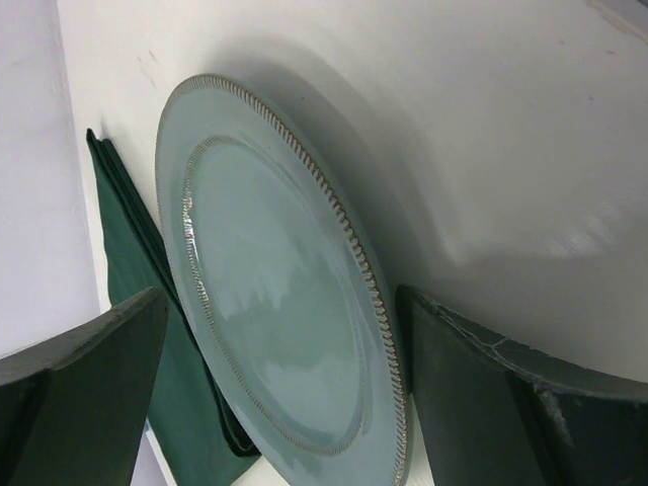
which one closer to camera, the point at (437, 52) or the point at (376, 153)? The point at (437, 52)
ok so the point at (474, 229) and the point at (114, 331), which one is further away from the camera in this shot The point at (474, 229)
What margin of depth does the point at (363, 208) have over the point at (611, 225) in centimetres? 5.9 centimeters
From the camera, how far is the point at (304, 113) in centimetres? 16.7 centimeters
How far is the point at (376, 153) located from the point at (474, 229) in centimetres? 4.0 centimeters
